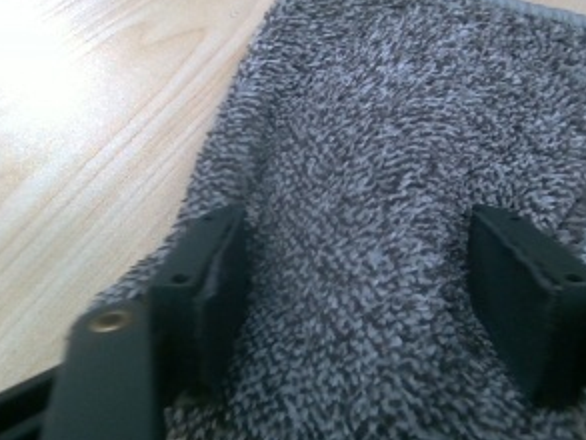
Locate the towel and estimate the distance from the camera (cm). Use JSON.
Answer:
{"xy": [413, 173], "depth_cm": 10.7}

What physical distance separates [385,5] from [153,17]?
0.296ft

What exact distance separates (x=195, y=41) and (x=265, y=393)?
13.3 centimetres

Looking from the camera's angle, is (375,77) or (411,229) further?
(375,77)

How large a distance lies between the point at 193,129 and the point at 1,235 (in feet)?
0.20

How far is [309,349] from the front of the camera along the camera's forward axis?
0.286ft

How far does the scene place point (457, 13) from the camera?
154 millimetres

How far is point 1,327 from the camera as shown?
0.366 feet

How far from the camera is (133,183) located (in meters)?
0.13

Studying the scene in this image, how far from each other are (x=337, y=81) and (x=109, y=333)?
0.10 m

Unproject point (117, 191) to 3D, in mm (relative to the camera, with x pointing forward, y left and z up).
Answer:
(132, 52, 9)

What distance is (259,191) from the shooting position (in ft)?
0.35

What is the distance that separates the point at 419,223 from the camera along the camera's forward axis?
0.322 feet

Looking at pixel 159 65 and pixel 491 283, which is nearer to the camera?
pixel 491 283

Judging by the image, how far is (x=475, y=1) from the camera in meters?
0.16

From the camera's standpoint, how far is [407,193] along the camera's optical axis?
102 millimetres

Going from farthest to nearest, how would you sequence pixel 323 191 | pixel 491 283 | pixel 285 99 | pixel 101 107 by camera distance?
pixel 101 107
pixel 285 99
pixel 323 191
pixel 491 283

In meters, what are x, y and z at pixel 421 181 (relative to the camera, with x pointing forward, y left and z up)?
(0.105, -0.031, 0.010)
